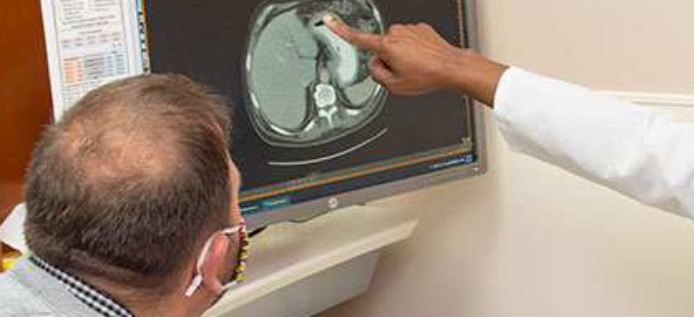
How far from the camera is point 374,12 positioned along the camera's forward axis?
5.67ft

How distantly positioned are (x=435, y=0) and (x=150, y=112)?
0.88 meters

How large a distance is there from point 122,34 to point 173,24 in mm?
72

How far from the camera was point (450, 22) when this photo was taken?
1799mm

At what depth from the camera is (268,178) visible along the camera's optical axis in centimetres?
164

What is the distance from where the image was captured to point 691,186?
1.45 meters

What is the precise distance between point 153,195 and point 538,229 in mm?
1064

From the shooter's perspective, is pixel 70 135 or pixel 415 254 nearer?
pixel 70 135

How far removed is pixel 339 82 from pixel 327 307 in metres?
0.52

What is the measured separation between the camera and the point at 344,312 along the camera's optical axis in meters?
2.22

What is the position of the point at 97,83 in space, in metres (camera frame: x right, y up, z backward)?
(-0.33, 0.10, -1.50)

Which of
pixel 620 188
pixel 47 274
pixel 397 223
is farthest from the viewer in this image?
pixel 397 223

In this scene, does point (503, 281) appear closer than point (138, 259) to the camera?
No

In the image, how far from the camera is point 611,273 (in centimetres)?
183

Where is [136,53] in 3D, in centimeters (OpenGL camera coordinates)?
(-28, 14, -152)

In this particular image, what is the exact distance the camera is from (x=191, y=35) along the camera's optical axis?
1.56 metres

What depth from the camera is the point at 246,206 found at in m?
1.62

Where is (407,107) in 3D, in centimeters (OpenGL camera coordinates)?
(10, 8, -177)

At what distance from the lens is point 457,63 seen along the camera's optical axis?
153 cm

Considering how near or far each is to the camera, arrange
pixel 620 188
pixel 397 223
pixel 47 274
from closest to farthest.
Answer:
pixel 47 274 < pixel 620 188 < pixel 397 223

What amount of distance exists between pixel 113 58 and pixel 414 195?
0.71 metres

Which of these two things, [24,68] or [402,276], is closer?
[24,68]

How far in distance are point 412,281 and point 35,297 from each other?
1.22 metres
